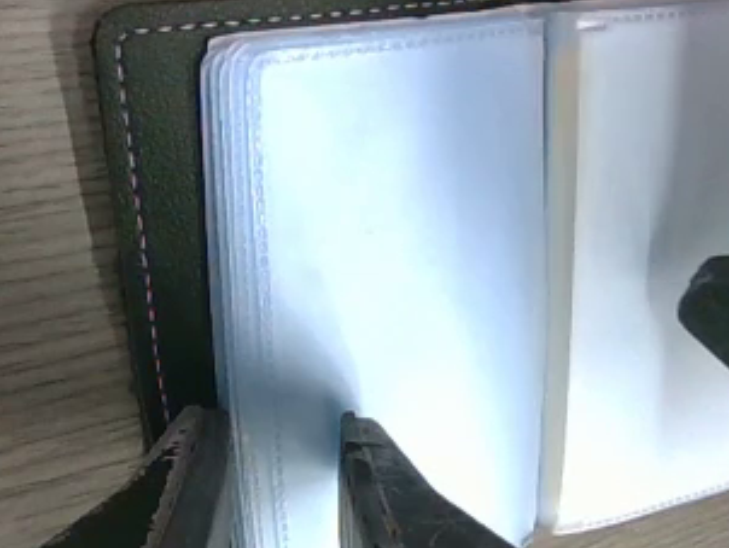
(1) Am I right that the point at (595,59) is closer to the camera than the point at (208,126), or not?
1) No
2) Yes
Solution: 1
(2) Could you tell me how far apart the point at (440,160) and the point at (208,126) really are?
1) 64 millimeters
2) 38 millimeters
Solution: 2
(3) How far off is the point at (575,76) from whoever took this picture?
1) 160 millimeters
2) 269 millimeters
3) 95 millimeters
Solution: 1
